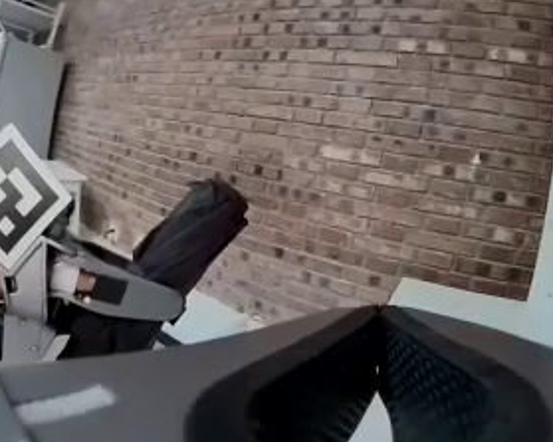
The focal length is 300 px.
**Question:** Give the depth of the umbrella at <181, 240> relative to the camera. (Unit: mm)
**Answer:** about 270 mm

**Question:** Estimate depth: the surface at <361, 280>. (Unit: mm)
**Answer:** about 995 mm

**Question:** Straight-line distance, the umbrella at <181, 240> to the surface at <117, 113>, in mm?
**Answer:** about 1730 mm

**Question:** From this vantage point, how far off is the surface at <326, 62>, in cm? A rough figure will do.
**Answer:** about 96 cm

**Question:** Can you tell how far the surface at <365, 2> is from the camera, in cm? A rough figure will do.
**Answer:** about 84 cm

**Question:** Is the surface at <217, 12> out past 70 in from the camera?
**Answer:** no

